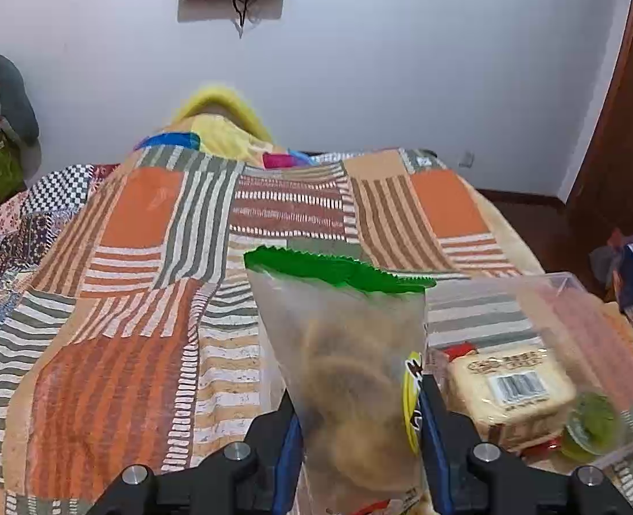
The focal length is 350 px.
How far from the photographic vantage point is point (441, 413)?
0.288 feet

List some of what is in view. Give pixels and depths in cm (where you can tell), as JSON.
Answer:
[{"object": "green cup", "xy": [591, 424], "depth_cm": 16.0}, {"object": "clear plastic bin", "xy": [617, 338]}, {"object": "wrapped bread block", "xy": [513, 390], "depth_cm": 16.5}, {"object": "clear cookie bag", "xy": [347, 384]}, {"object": "patchwork quilt", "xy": [135, 326], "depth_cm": 33.3}]

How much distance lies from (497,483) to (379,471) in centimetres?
4.4

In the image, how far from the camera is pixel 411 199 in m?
0.606

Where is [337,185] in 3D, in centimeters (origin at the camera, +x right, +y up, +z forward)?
(3.5, 13.0, 62.4)

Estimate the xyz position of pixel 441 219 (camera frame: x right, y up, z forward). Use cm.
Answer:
(20.5, 6.6, 56.1)

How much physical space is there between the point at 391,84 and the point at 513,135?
781mm

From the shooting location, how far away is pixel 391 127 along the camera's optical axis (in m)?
1.542

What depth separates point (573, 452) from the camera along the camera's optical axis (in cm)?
15.7

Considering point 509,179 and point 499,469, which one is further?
point 509,179

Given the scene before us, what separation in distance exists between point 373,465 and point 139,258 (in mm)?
478

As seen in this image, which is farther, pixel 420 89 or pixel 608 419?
pixel 420 89

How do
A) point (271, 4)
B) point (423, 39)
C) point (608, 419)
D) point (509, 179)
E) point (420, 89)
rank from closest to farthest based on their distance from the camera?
1. point (608, 419)
2. point (271, 4)
3. point (423, 39)
4. point (420, 89)
5. point (509, 179)

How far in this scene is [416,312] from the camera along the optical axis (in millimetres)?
112

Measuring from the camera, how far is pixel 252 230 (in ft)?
1.649

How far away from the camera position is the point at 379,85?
1.406 metres

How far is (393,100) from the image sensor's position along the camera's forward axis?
1454 millimetres
